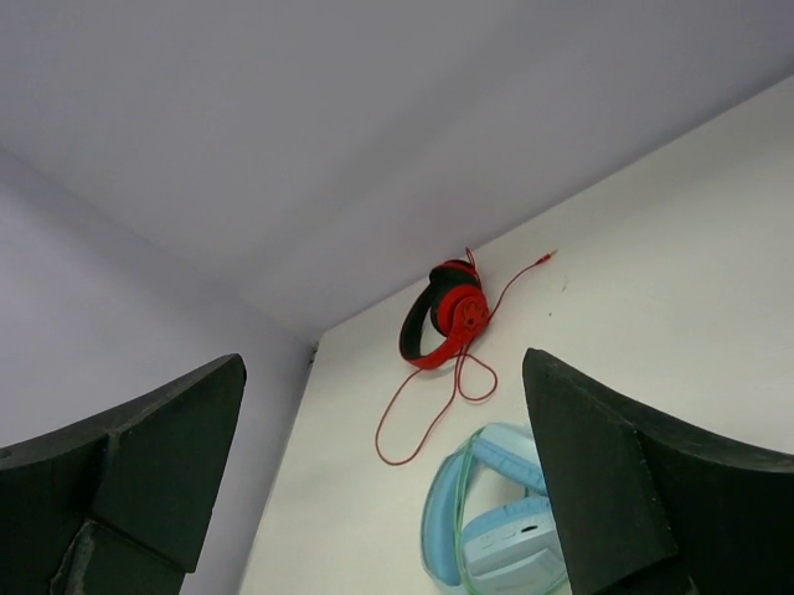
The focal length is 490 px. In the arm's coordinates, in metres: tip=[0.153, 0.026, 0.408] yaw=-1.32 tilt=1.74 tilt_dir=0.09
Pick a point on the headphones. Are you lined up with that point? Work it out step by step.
Headphones: pixel (478, 539)
Spot straight below the gripper: below the image
Gap right in the image: about -0.181 m
Gap up in the image: about 0.118 m
Image right, in the arm's axes = (cos(yaw), sin(yaw)) = (cos(-1.32), sin(-1.32)) = (0.248, -0.969)
Image up, in the arm's axes = (-sin(yaw), cos(yaw)) = (0.969, 0.248)
Move = gap right * image right + gap up * image up = -0.181 * (0.248, -0.969) + 0.118 * (0.969, 0.248) = (0.069, 0.205) m
Target = tip + move = (0.153, 0.026) + (0.069, 0.205) = (0.222, 0.231) m
Distance to move = sqrt(0.069^2 + 0.205^2) = 0.216 m
Lined up (within 0.02 m)? 0.216 >= 0.02, so no
